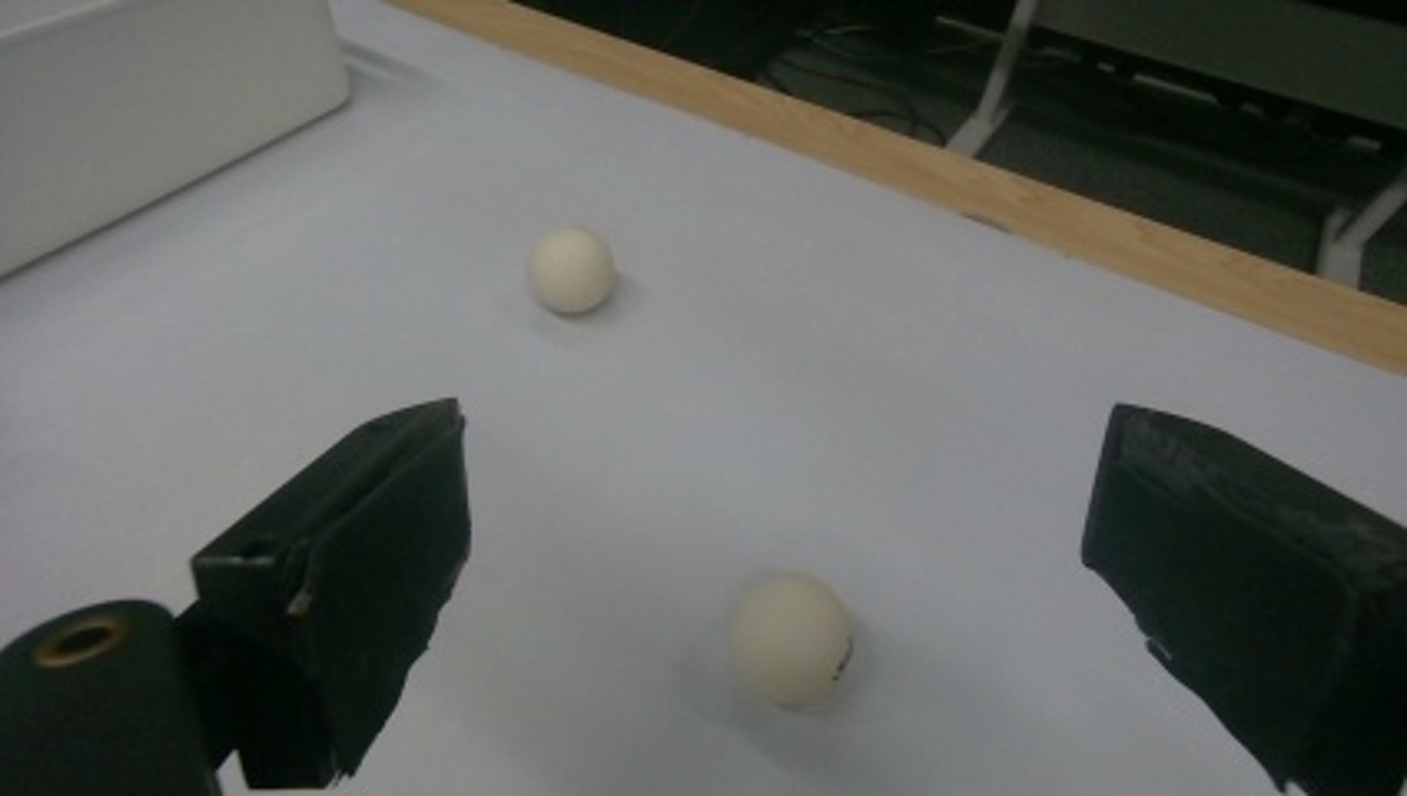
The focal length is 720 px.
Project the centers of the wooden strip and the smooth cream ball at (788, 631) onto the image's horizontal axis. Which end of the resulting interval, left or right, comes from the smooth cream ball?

left

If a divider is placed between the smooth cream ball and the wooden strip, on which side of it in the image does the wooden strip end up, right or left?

right

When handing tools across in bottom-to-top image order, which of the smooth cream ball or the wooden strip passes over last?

the wooden strip

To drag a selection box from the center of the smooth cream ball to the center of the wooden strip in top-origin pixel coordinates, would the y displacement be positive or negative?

negative

